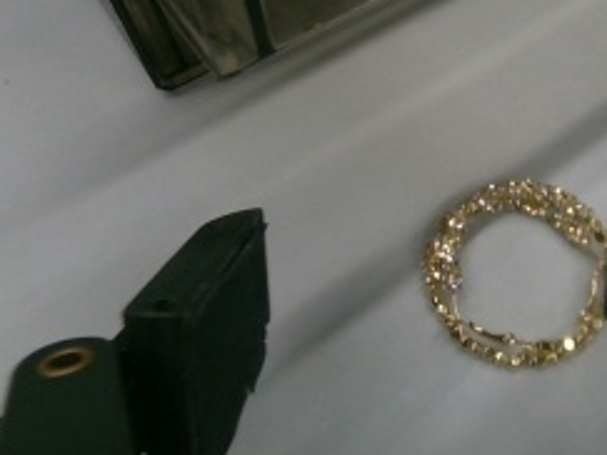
From this vantage point, how far off is the surface at (x=158, y=403)?
72 mm
Estimate how far from the lens the surface at (x=161, y=93) is.
167 mm
Quick one: depth of the surface at (x=148, y=166)?
156 mm
Depth-wise, which is further back, the surface at (x=590, y=426) or the surface at (x=101, y=236)?
the surface at (x=101, y=236)
Work out how far the surface at (x=218, y=183) is from the camera's viewpoint.
151 mm
Camera-to-surface at (x=428, y=66) range?
162 mm
How far apart are the surface at (x=101, y=236) and the surface at (x=218, y=183) in real space, point to point?
32 mm
